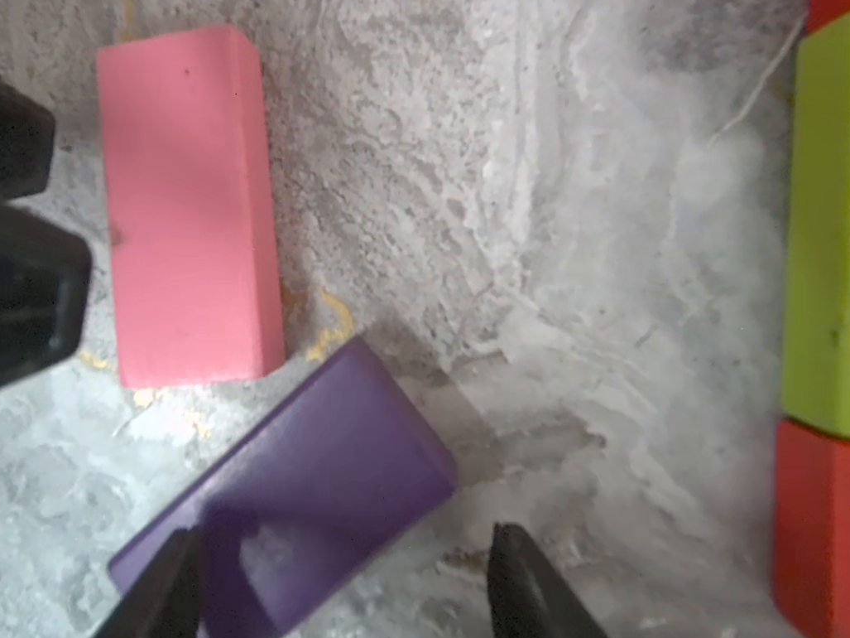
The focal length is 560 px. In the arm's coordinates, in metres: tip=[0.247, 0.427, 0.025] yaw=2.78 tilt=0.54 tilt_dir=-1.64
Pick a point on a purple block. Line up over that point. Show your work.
Purple block: at (337, 474)
Going straight down, the gripper lands at: (356, 562)
Gap right in the image ~ -0.003 m
Gap up in the image ~ 0.015 m
Image right, in the arm's axes = (cos(yaw), sin(yaw)) = (cos(2.78), sin(2.78)) = (-0.935, 0.354)
Image up, in the arm's axes = (-sin(yaw), cos(yaw)) = (-0.354, -0.935)
Move = gap right * image right + gap up * image up = -0.003 * (-0.935, 0.354) + 0.015 * (-0.354, -0.935) = (-0.003, -0.015) m
Target = tip + move = (0.247, 0.427) + (-0.003, -0.015) = (0.244, 0.412) m
Distance to move = sqrt((-0.003)**2 + (-0.015)**2) = 0.015 m
Lined up before moving (within 0.02 m)? 0.015 < 0.02, so yes
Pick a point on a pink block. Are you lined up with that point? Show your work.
Pink block: at (199, 326)
Going straight down, the gripper lands at: (356, 562)
Gap right in the image ~ -0.028 m
Gap up in the image ~ 0.037 m
Image right, in the arm's axes = (cos(yaw), sin(yaw)) = (cos(2.78), sin(2.78)) = (-0.935, 0.354)
Image up, in the arm's axes = (-sin(yaw), cos(yaw)) = (-0.354, -0.935)
Move = gap right * image right + gap up * image up = -0.028 * (-0.935, 0.354) + 0.037 * (-0.354, -0.935) = (0.013, -0.045) m
Target = tip + move = (0.247, 0.427) + (0.013, -0.045) = (0.260, 0.382) m
Distance to move = sqrt(0.013**2 + (-0.045)**2) = 0.047 m
Lined up (within 0.02 m)? 0.047 >= 0.02, so no
